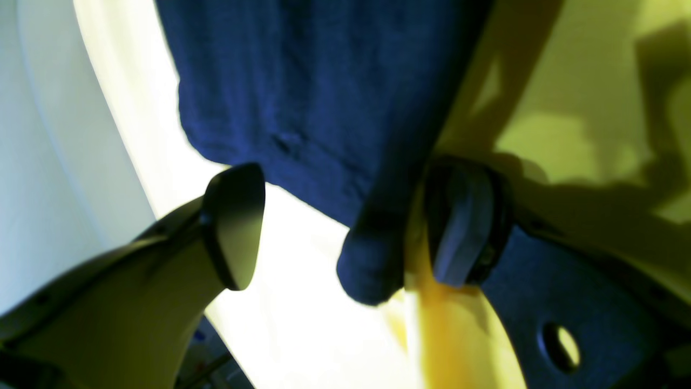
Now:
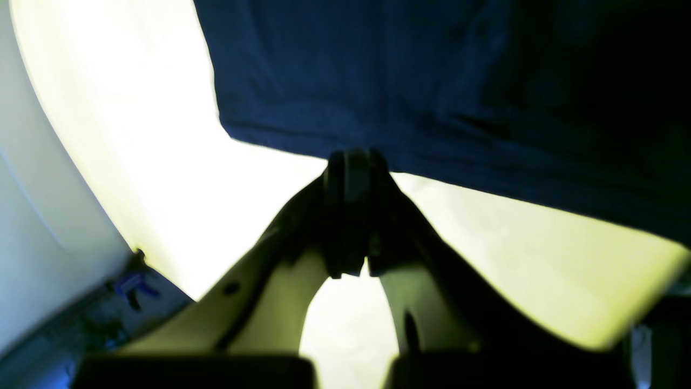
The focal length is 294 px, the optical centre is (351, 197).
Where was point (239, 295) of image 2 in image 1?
on the gripper
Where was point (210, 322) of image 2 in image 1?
on the gripper
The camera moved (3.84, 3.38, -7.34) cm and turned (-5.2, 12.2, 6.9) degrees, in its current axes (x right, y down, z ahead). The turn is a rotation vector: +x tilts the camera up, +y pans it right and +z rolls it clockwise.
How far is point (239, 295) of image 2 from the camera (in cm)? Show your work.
Match in image 1: it moves with the camera, so can't triangulate
Estimated depth: about 6.2 cm
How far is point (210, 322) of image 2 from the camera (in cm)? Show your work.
Match in image 1: it moves with the camera, so can't triangulate
Estimated depth: about 5.5 cm
